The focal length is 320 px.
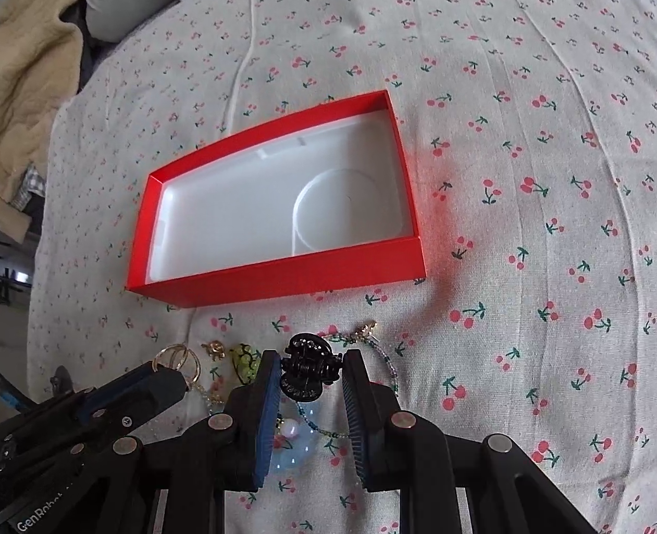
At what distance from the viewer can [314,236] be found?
172 mm

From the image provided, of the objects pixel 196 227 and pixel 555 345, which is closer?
pixel 555 345

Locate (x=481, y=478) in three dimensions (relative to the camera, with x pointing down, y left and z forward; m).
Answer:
(0.052, -0.039, 0.061)

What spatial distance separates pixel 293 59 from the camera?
25.1 centimetres

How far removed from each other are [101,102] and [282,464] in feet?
2.012

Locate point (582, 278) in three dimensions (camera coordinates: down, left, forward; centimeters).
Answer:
(0.5, -14.1, 13.7)

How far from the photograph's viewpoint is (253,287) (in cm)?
17.8

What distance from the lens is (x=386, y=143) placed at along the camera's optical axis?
0.164 metres

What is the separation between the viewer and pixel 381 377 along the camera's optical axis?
0.551 feet

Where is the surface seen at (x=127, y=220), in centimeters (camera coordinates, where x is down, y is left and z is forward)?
(-4.9, 20.4, 28.0)

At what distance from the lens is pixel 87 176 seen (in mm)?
375

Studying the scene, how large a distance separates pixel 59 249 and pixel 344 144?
45.0 cm

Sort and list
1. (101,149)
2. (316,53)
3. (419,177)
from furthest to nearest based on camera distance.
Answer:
(101,149)
(316,53)
(419,177)

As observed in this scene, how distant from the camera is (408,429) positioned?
74mm

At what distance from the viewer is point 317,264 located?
148mm

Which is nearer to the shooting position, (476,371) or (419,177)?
(476,371)

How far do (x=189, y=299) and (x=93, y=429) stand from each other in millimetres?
115

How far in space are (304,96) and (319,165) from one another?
0.345ft

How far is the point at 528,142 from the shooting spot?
168mm

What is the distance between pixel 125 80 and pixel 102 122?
0.298 ft

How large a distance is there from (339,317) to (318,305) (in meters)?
0.015

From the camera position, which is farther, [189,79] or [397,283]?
[189,79]

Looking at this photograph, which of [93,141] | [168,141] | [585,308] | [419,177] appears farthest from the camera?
[93,141]
